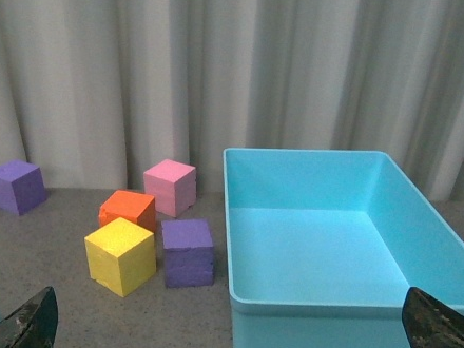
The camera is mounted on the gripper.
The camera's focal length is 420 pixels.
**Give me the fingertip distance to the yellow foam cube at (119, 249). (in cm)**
Measured at the fingertips, my distance to the yellow foam cube at (119, 249) is 38.6 cm.

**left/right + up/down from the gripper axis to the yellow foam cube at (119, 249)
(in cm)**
To center the yellow foam cube at (119, 249) on the tool axis, the gripper moves 8.6 cm to the left and 21.2 cm down.

